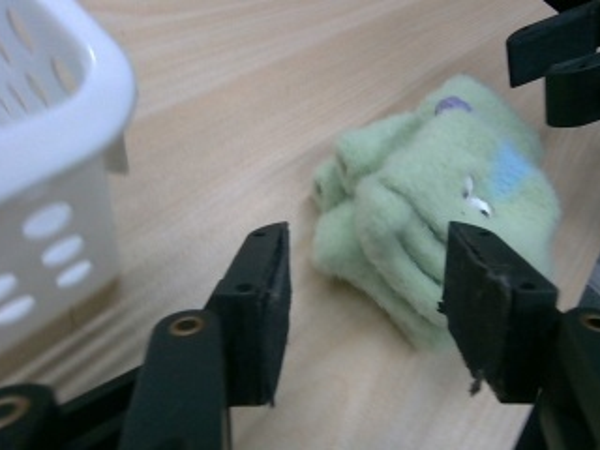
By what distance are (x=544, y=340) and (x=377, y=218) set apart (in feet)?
0.225

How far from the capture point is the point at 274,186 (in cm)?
17.0

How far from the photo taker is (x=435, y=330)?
0.461ft

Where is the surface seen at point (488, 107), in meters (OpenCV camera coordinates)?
(0.078, -0.048, 0.161)

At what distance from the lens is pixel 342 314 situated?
0.149m

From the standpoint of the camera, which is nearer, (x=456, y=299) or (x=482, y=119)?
(x=456, y=299)

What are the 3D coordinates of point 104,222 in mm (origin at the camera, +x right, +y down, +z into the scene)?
(-47, -1, 102)

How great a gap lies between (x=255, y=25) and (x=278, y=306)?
0.600 feet

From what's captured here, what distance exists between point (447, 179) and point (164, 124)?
11.4 cm

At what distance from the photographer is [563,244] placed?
19.7cm

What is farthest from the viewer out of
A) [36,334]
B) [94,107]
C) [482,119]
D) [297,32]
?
[297,32]

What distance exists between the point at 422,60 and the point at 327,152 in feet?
0.360

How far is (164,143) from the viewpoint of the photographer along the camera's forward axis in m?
0.167

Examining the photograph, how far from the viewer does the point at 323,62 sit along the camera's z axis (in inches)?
8.62

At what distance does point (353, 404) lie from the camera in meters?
0.134

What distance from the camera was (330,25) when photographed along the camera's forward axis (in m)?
0.238

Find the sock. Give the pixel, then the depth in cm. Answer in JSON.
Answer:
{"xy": [428, 197], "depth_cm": 13.0}

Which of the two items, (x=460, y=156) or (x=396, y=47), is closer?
(x=460, y=156)
